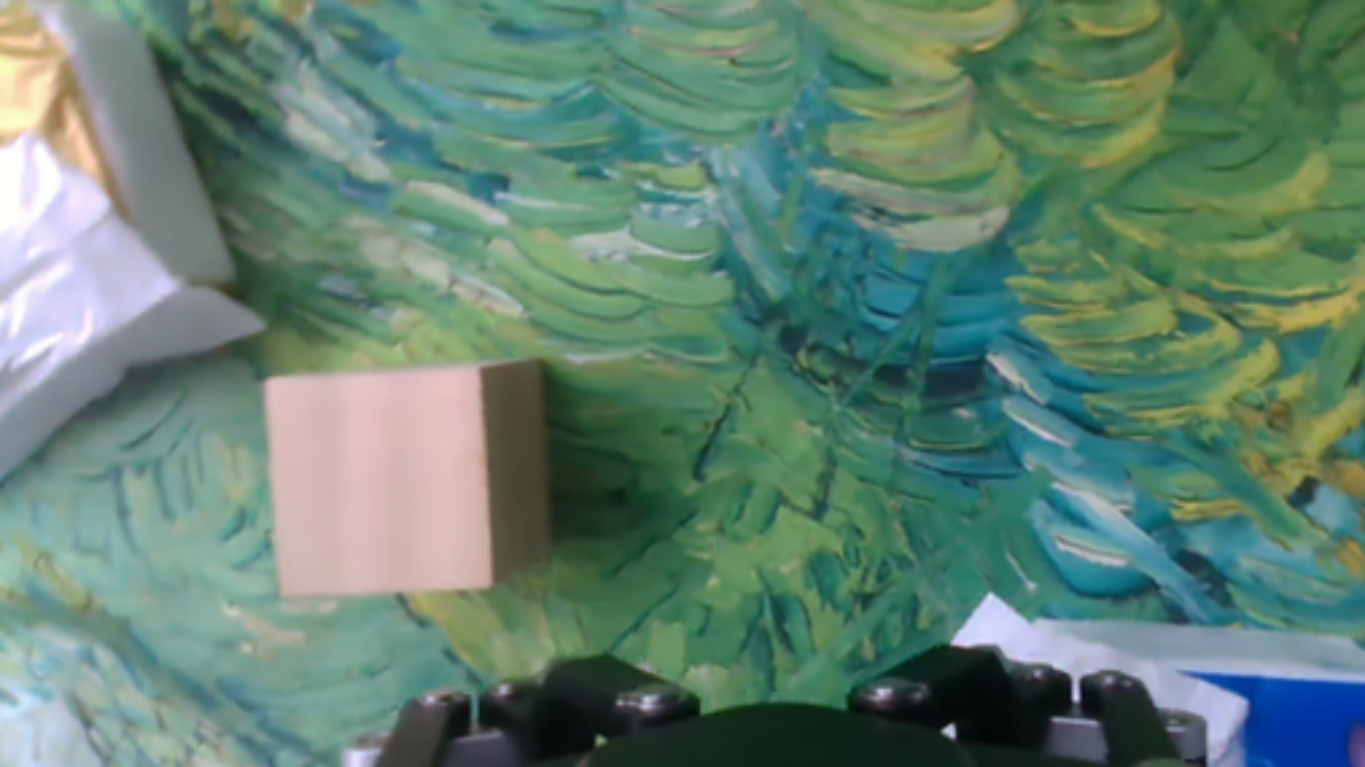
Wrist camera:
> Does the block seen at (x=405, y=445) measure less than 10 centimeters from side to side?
Yes.
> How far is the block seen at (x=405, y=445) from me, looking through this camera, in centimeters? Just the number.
31.9
